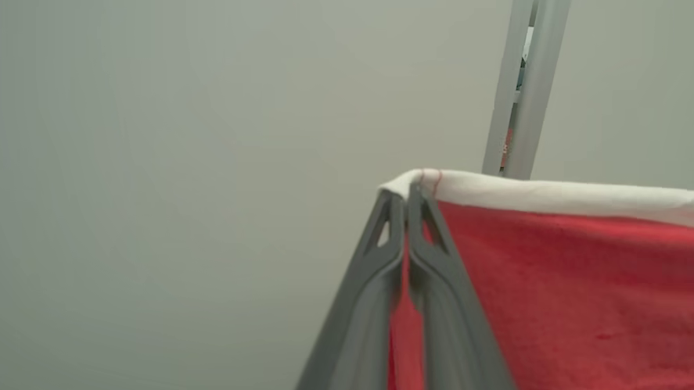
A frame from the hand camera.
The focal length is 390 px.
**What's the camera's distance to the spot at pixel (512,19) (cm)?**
Approximately 44.4 cm.

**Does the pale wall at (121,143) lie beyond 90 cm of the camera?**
No.

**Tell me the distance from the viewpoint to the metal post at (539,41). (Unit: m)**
Approximately 0.453 m.

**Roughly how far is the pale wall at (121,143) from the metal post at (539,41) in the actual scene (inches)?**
Approximately 20.1 in.

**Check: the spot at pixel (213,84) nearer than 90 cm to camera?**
Yes.

